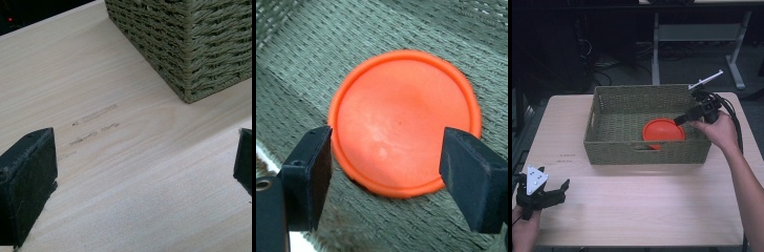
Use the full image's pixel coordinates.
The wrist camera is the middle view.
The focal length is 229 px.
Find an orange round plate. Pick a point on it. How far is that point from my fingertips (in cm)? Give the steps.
Where the fingertips would meet: at (381, 143), depth ~ 11.2 cm
Orange round plate: at (404, 122), depth ~ 23.5 cm
Forward = object depth - fingertip depth = 23.5 - 11.2 = 12.3 cm
Right of the fingertips ~ 3.3 cm
Down from the fingertips ~ -1.3 cm
Distance = sqrt(forward**2 + right**2 + down**2) = sqrt(12.3**2 + 3.3**2 + (-1.3)**2) = 12.8 cm
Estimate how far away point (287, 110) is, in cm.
29.5
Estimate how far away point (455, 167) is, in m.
0.091
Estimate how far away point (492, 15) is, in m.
0.240
